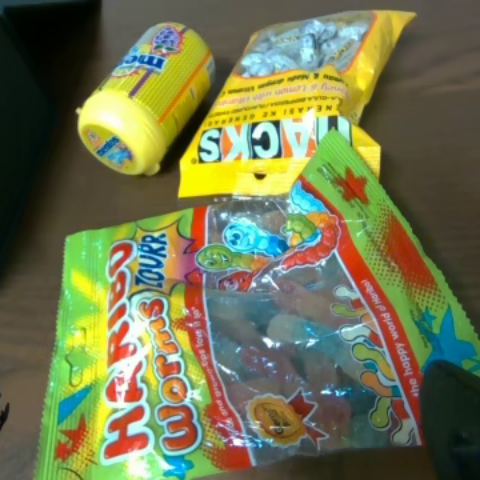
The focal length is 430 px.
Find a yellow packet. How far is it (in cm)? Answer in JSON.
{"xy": [296, 92], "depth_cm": 23.3}
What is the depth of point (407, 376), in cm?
15.9
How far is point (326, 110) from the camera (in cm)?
21.9
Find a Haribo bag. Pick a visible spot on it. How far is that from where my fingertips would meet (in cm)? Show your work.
Where the fingertips would meet: at (201, 397), depth: about 9.5 cm
Haribo bag: at (262, 314), depth: about 18.9 cm
Ahead = object depth - fingertip depth = 18.9 - 9.5 = 9.4 cm
Right of the fingertips: about 2.6 cm
Down from the fingertips: about -0.2 cm
Distance = sqrt(ahead^2 + right^2 + down^2) = sqrt(9.4^2 + 2.6^2 + (-0.2)^2) = 9.8 cm
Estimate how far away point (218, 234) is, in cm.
22.5
